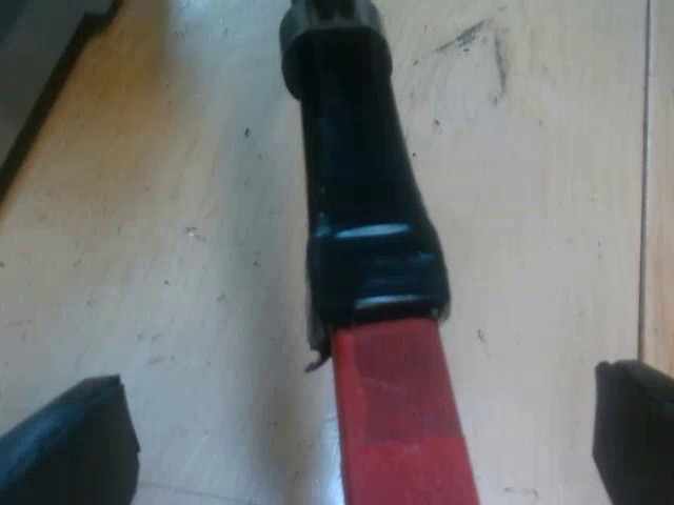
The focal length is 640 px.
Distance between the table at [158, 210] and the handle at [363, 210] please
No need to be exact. 16 centimeters
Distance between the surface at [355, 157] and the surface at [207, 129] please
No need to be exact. 17 centimeters
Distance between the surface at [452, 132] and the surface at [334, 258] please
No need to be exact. 19 centimeters
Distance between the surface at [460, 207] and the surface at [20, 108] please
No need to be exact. 17 centimeters
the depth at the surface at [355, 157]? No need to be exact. 12 centimeters
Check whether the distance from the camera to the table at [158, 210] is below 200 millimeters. No
